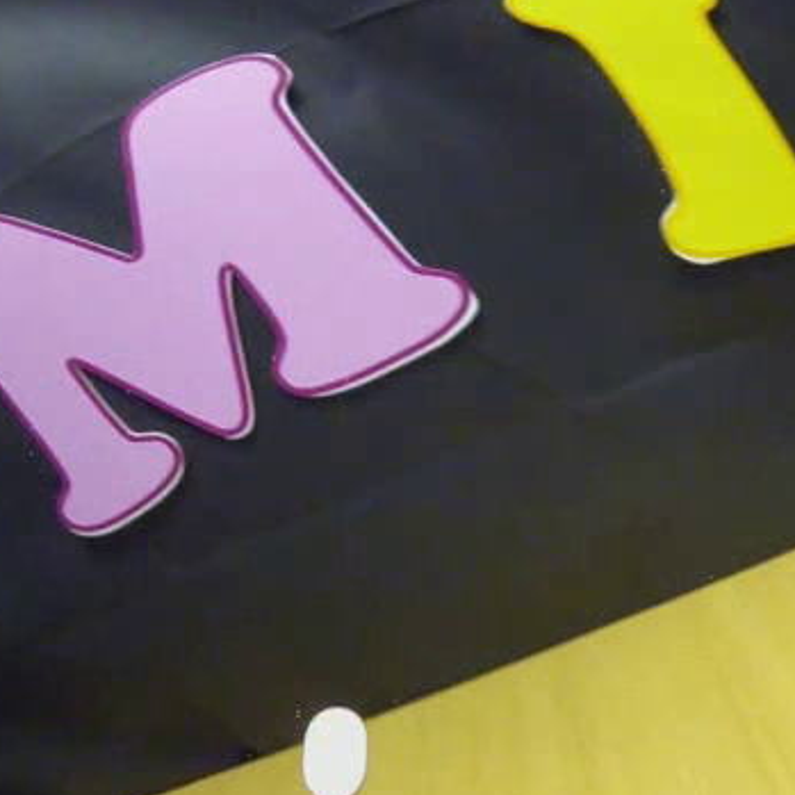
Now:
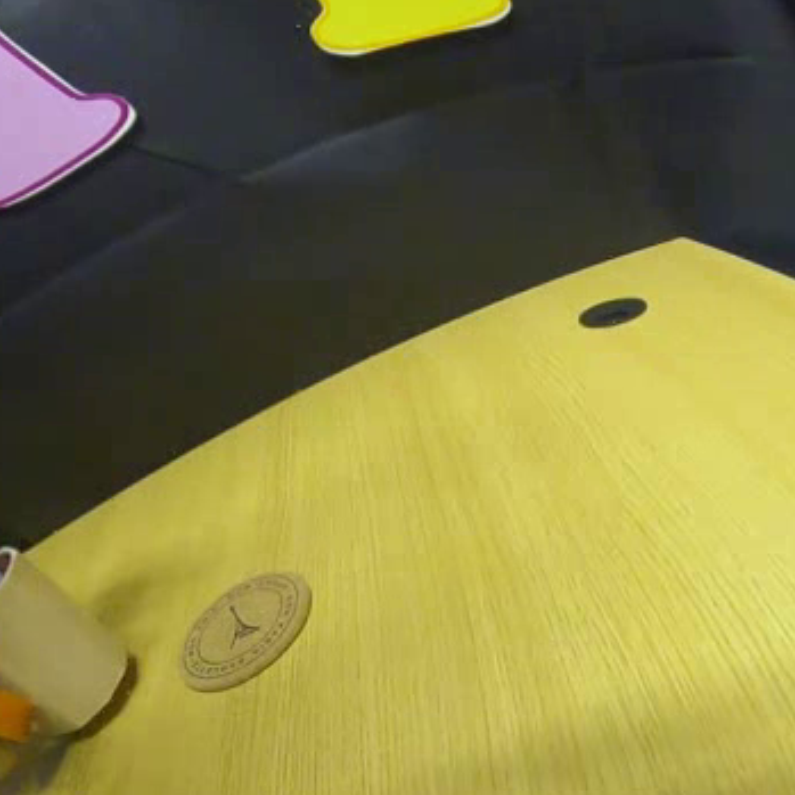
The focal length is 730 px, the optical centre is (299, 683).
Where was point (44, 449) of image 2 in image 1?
[309, 663]
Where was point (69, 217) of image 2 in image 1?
[382, 418]
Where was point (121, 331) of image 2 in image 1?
[421, 554]
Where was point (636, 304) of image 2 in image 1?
out of view
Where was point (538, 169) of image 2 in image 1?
out of view
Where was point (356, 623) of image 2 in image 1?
out of view
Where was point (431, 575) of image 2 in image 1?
out of view
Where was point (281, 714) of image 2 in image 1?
out of view
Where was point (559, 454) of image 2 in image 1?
out of view
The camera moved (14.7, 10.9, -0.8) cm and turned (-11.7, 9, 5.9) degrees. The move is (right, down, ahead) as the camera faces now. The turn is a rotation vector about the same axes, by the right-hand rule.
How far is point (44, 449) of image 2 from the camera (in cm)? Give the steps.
In image 1: (309, 663)
Lens distortion: too large to triangulate
Estimated depth ≈ 65.3 cm
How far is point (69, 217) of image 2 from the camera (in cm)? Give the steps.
In image 1: (382, 418)
Lens distortion: too large to triangulate
Estimated depth ≈ 45.5 cm
